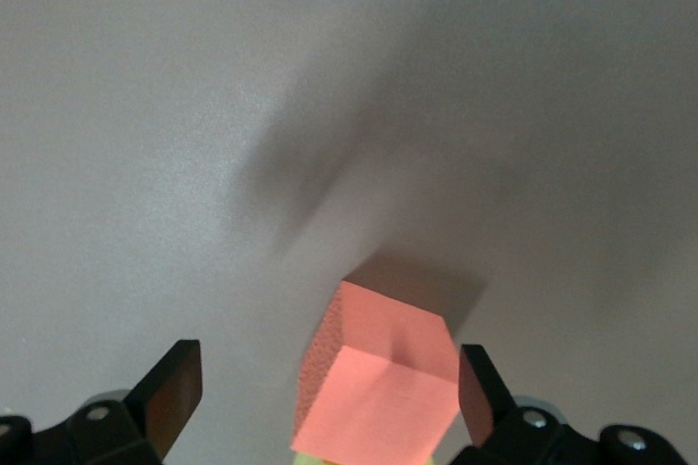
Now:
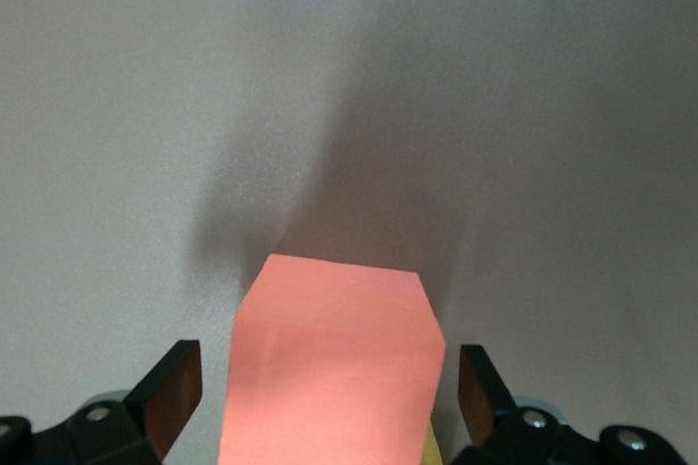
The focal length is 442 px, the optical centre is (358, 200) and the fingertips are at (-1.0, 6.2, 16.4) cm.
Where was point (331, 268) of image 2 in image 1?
[384, 302]
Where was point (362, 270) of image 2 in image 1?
[404, 305]
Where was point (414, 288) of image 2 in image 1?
[441, 329]
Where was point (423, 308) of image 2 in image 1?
[447, 346]
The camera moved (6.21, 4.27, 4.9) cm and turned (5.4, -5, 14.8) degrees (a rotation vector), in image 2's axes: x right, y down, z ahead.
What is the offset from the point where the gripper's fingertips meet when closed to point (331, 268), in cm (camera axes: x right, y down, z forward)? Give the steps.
Match in image 1: (384, 302)
Lens distortion: small
With the camera's turn undone = (384, 302) rotated by (-5.4, 5, -14.8) degrees = (456, 332)
Parallax in x = 456 - 331 = 125 px
Pixels from centre = 456 - 358 = 98 px
Depth = (focal length * move right - pixels from centre * move ahead) / parallax = (442 * 6.21 - 98 * 4.9) / 125 = (2744.82 - 480.2) / 125 = 2264.62 / 125 = 18.1 cm
Right of the camera = (x - centre x) * depth / focal length = (331 - 358) * 18.1 / 442 = -1.1 cm
Down from the camera = (y - centre y) * depth / focal length = (268 - 200) * 18.1 / 442 = 2.8 cm
Offset = (right, down, depth) - fingertips = (-1.1, 2.8, 18.1) - (-1.0, 6.2, 16.4) = (-0.1, -3.4, 1.7) cm
Would the fingertips close on that exact spot? no
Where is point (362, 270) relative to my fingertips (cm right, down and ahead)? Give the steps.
Match in image 1: (404, 305)
Lens distortion: small
With the camera's turn undone = (404, 305) rotated by (-5.4, 5, -14.8) degrees = (477, 331)
Parallax in x = 477 - 362 = 115 px
Pixels from centre = 477 - 358 = 119 px
Depth = (focal length * move right - pixels from centre * move ahead) / parallax = (442 * 6.21 - 119 * 4.9) / 115 = (2744.82 - 583.1) / 115 = 2161.72 / 115 = 18.8 cm
Right of the camera = (x - centre x) * depth / focal length = (362 - 358) * 18.8 / 442 = 0.2 cm
Down from the camera = (y - centre y) * depth / focal length = (270 - 200) * 18.8 / 442 = 3.0 cm
Offset = (right, down, depth) - fingertips = (0.2, 3.0, 18.8) - (-1.0, 6.2, 16.4) = (1.2, -3.2, 2.4) cm
Would the fingertips close on that exact spot? no
